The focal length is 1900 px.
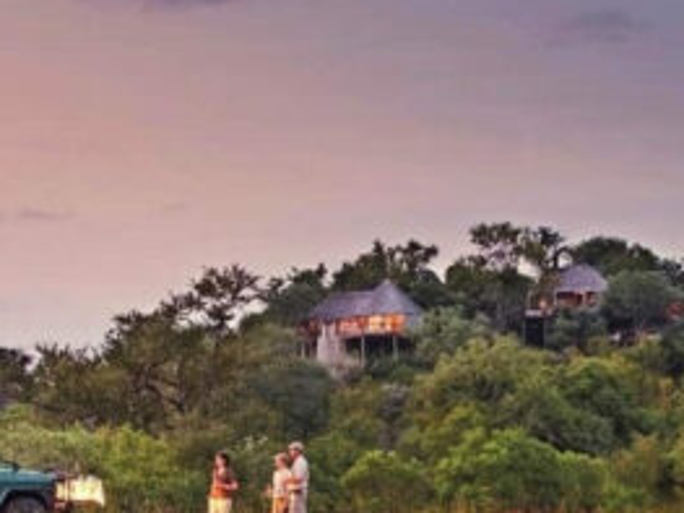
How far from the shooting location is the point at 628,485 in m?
26.2

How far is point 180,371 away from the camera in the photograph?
50.6 metres

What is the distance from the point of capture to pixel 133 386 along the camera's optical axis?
165ft

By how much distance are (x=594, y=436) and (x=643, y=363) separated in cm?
3114

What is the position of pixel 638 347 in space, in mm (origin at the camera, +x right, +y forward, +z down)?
(11622, 74144, 3567)

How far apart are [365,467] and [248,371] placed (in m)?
30.1

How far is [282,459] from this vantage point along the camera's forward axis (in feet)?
71.2

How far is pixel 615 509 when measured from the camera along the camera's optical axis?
82.5 feet

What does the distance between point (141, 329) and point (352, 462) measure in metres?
27.4

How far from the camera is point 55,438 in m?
36.8

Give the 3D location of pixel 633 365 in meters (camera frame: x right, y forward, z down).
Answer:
(9.44, 61.26, 3.54)

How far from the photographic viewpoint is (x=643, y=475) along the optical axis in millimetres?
26539

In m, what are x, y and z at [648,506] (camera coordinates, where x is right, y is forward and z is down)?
(4.17, 25.67, 3.39)

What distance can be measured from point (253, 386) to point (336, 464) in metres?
28.7

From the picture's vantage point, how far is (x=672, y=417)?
139 ft

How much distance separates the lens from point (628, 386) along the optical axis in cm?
4461

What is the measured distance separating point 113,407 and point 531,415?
14843mm
